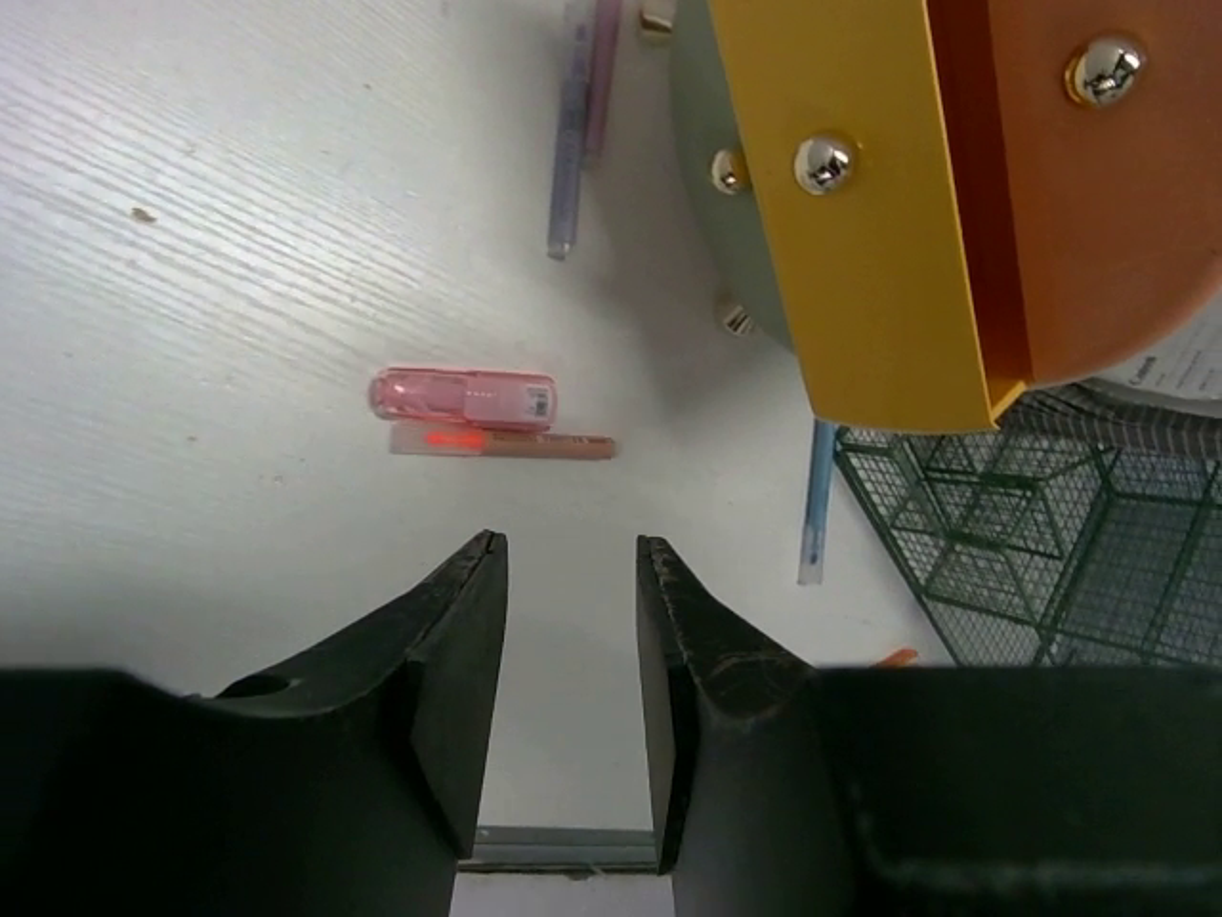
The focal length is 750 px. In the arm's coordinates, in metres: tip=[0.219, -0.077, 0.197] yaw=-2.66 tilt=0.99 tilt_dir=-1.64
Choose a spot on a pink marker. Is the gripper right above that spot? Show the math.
Pink marker: pixel (482, 400)
Going straight down, the gripper lands at: (289, 475)
Offset right in the image: about 0.080 m
Offset up in the image: about 0.029 m
Image right, in the arm's axes = (cos(yaw), sin(yaw)) = (cos(-2.66), sin(-2.66)) = (-0.886, -0.463)
Image up, in the arm's axes = (-sin(yaw), cos(yaw)) = (0.463, -0.886)
Move = offset right * image right + offset up * image up = 0.080 * (-0.886, -0.463) + 0.029 * (0.463, -0.886) = (-0.057, -0.063) m
Target = tip + move = (0.219, -0.077) + (-0.057, -0.063) = (0.162, -0.140) m
Length of the move = sqrt((-0.057)^2 + (-0.063)^2) = 0.085 m
Lined up (within 0.02 m)? 0.085 >= 0.02, so no
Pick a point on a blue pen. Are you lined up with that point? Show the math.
Blue pen: pixel (821, 514)
Going straight down, the gripper lands at: (289, 475)
Offset right in the image: about 0.331 m
Offset up in the image: about -0.047 m
Image right, in the arm's axes = (cos(yaw), sin(yaw)) = (cos(-2.66), sin(-2.66)) = (-0.886, -0.463)
Image up, in the arm's axes = (-sin(yaw), cos(yaw)) = (0.463, -0.886)
Move = offset right * image right + offset up * image up = 0.331 * (-0.886, -0.463) + (-0.047) * (0.463, -0.886) = (-0.315, -0.112) m
Target = tip + move = (0.219, -0.077) + (-0.315, -0.112) = (-0.096, -0.189) m
Length of the move = sqrt((-0.315)^2 + (-0.112)^2) = 0.334 m
Lined up (within 0.02 m)? 0.334 >= 0.02, so no
